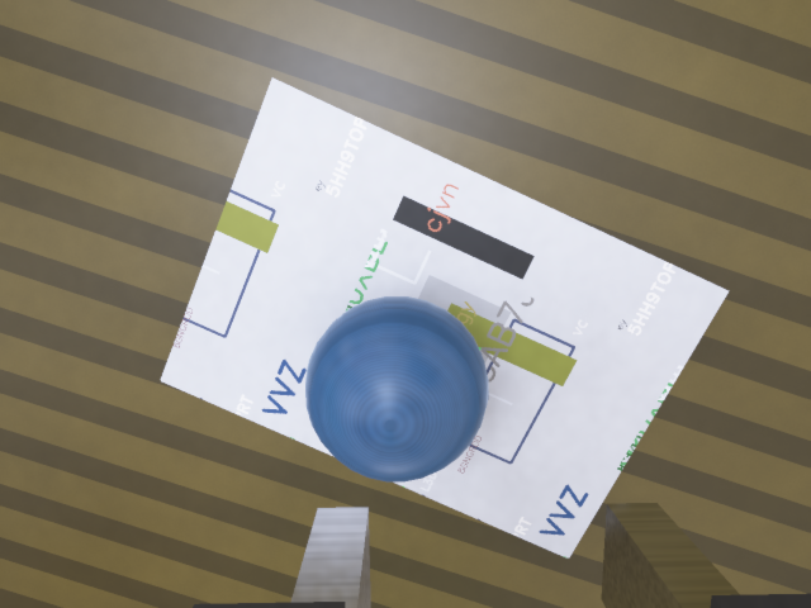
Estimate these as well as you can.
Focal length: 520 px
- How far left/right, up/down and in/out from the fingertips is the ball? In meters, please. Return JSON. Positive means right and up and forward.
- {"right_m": -0.018, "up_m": 0.014, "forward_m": 0.060}
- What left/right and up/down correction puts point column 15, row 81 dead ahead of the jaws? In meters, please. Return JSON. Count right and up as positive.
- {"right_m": -0.183, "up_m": 0.125}
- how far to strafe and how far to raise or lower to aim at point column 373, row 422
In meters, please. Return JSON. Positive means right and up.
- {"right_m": -0.026, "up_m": 0.003}
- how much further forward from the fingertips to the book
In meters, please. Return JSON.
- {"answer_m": 0.124}
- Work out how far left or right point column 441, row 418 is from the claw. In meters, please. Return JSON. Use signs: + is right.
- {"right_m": -0.004}
